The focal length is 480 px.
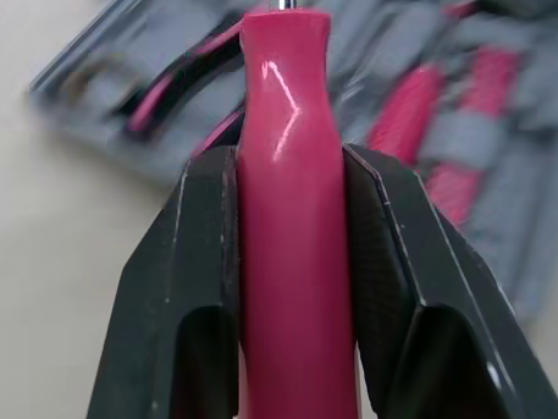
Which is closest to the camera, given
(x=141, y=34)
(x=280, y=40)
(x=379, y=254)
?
(x=379, y=254)

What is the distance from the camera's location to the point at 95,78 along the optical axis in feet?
0.84

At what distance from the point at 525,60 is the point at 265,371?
0.759 feet

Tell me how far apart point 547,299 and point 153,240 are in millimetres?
174

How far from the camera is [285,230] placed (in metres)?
0.08

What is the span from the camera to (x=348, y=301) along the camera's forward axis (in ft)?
0.26

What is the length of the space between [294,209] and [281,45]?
0.107 ft

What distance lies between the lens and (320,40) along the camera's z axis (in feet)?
0.30

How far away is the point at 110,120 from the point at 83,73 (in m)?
0.04

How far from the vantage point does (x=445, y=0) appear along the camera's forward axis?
0.27m

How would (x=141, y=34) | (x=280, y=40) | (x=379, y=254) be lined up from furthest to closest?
(x=141, y=34), (x=280, y=40), (x=379, y=254)

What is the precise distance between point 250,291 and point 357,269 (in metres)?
0.02

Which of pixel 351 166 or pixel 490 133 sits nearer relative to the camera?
pixel 351 166

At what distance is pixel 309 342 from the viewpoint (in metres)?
0.07

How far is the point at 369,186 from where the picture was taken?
7.6 cm

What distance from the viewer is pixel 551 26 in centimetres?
26.0

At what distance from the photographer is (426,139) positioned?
0.22m

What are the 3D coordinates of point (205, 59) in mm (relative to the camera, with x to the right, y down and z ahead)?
(-39, -80, 251)

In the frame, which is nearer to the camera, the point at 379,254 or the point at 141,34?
the point at 379,254

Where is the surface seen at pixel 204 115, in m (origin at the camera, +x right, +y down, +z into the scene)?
(-0.037, -0.048, 0.239)

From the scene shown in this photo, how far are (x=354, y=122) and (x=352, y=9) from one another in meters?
0.08

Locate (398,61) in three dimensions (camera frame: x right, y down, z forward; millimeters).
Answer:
(61, -76, 245)

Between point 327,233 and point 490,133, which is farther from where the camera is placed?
point 490,133
